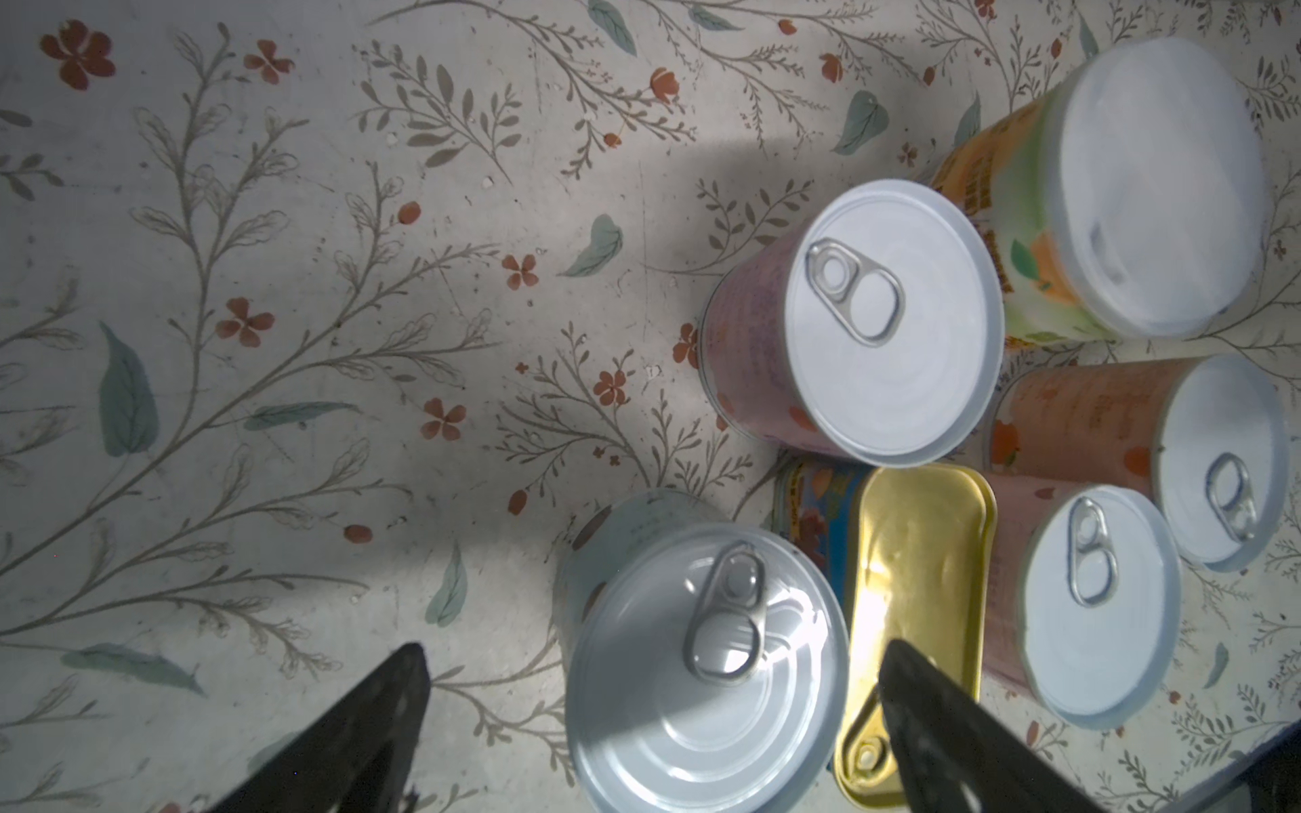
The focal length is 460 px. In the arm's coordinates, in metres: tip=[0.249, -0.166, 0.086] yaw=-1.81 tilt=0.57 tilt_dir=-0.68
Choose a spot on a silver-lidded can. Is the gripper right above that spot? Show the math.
Silver-lidded can: at (707, 662)
Where the gripper would land: (630, 639)
Offset right in the image ≈ 0.021 m
Offset up in the image ≈ -0.008 m
Image right, in the arm's axes = (cos(yaw), sin(yaw)) = (cos(-1.81), sin(-1.81)) = (-0.237, -0.972)
Image up, in the arm's axes = (-sin(yaw), cos(yaw)) = (0.972, -0.237)
Move = offset right * image right + offset up * image up = 0.021 * (-0.237, -0.972) + (-0.008) * (0.972, -0.237) = (-0.013, -0.019) m
New position = tip + move = (0.249, -0.166) + (-0.013, -0.019) = (0.236, -0.185) m
Distance to move = sqrt((-0.013)^2 + (-0.019)^2) = 0.023 m
Lined up (within 0.02 m)? 0.023 >= 0.02, so no
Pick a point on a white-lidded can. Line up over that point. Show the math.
White-lidded can: at (1081, 597)
Where the gripper would land: (630, 639)
Offset right in the image ≈ 0.153 m
Offset up in the image ≈ -0.006 m (measured parallel to the ground, though from here the point appears above the landing spot)
Image right, in the arm's axes = (cos(yaw), sin(yaw)) = (cos(-1.81), sin(-1.81)) = (-0.237, -0.972)
Image up, in the arm's axes = (-sin(yaw), cos(yaw)) = (0.972, -0.237)
Move = offset right * image right + offset up * image up = 0.153 * (-0.237, -0.972) + (-0.006) * (0.972, -0.237) = (-0.042, -0.147) m
New position = tip + move = (0.249, -0.166) + (-0.042, -0.147) = (0.207, -0.313) m
Distance to move = sqrt((-0.042)^2 + (-0.147)^2) = 0.153 m
Lined up before the move (within 0.02 m)? 0.153 >= 0.02, so no
